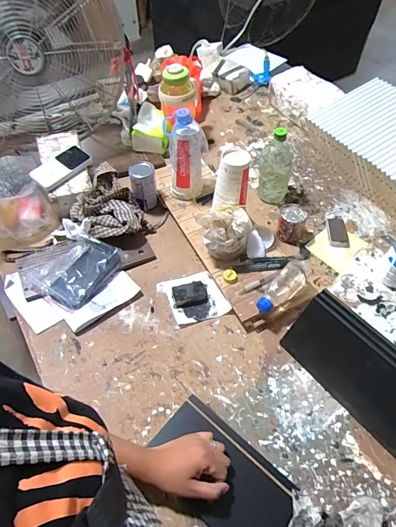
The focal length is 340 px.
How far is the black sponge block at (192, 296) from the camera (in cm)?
76.8
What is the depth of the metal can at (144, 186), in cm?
90.4
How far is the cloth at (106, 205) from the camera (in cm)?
87.8
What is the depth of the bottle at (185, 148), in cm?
85.6
